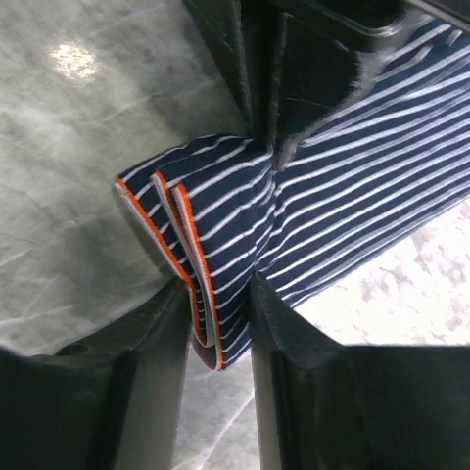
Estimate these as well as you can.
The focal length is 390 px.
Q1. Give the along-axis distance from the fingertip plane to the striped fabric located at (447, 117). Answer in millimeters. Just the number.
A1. 67

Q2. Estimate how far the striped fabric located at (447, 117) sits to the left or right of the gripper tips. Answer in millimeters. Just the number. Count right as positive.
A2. 101

